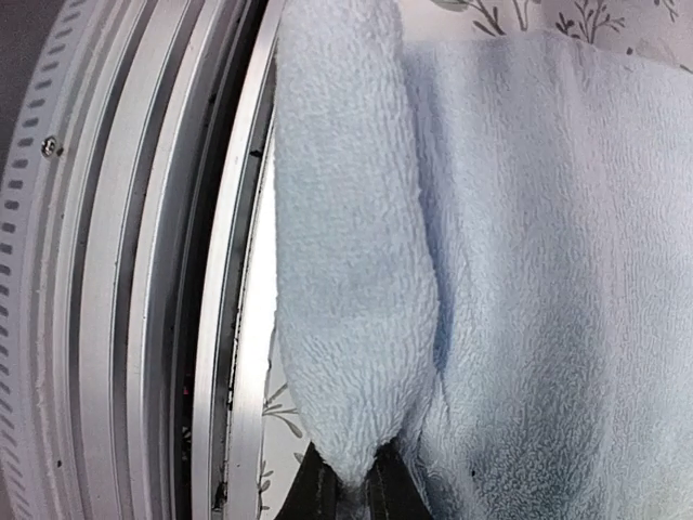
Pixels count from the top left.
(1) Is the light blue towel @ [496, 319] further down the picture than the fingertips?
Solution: No.
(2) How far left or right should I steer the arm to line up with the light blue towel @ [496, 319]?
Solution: Should be 3.8 cm right.
